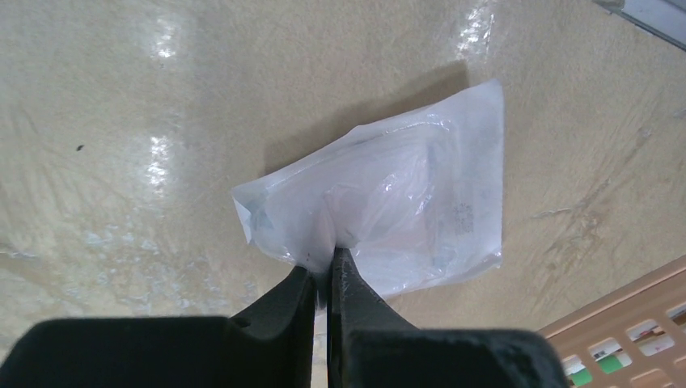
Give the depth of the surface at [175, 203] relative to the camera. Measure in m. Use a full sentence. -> Along the camera's viewing axis, the surface at [175, 203] is 0.144 metres out.
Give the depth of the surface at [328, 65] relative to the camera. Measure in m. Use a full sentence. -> Along the camera's viewing axis, the surface at [328, 65] is 0.119 metres out.
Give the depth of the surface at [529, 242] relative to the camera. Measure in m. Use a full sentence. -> Along the camera's viewing axis, the surface at [529, 242] is 0.168 metres out.
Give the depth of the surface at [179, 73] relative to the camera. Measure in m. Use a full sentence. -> Along the camera's viewing axis, the surface at [179, 73] is 0.117 metres out.
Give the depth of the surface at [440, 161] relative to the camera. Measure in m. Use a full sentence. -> Along the camera's viewing axis, the surface at [440, 161] is 0.137 metres out.
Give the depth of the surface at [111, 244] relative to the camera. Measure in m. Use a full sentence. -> Along the camera's viewing axis, the surface at [111, 244] is 0.153 metres out.
